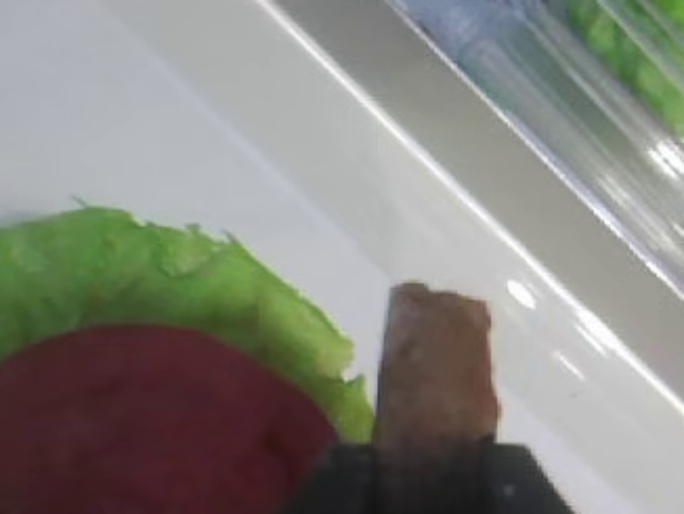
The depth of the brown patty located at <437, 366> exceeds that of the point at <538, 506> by 3.2 cm.
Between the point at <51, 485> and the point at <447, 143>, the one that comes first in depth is the point at <51, 485>.
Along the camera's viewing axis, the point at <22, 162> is 22.8 cm out.
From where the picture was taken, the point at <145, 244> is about 21.2 cm away.
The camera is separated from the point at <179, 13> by 24.8 cm.
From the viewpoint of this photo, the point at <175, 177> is 24.0 cm away.
